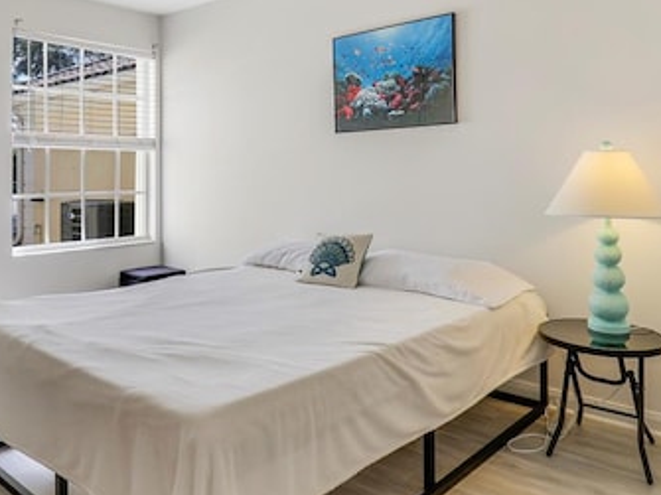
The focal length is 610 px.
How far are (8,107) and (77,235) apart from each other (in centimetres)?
117

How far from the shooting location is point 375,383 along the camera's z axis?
2.15 m

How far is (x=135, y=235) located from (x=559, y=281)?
11.4ft

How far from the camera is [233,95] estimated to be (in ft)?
15.2

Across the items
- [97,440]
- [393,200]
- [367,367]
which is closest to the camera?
[97,440]

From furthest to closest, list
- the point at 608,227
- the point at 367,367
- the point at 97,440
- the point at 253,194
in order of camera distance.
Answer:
the point at 253,194 > the point at 608,227 > the point at 367,367 > the point at 97,440

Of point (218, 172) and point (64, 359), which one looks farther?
point (218, 172)

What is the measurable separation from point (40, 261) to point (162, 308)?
2282mm

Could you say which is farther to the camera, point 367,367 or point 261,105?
point 261,105

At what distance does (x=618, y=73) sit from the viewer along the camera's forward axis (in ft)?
9.97

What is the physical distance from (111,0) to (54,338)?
338 centimetres

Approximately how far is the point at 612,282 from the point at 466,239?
35.7 inches

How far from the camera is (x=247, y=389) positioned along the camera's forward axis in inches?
69.0

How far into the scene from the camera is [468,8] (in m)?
3.44

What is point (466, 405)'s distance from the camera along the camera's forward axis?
2.64m

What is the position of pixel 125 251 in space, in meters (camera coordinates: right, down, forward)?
(-1.73, 0.03, 5.01)

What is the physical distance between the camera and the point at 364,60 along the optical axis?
12.6 ft

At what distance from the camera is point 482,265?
10.5ft

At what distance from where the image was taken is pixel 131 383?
5.83 feet

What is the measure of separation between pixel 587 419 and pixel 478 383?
0.90m

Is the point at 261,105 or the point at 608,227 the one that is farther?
the point at 261,105

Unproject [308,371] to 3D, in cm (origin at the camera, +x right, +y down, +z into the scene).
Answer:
(-8, 38, 193)

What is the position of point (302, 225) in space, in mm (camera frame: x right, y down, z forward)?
(-208, -160, 4308)
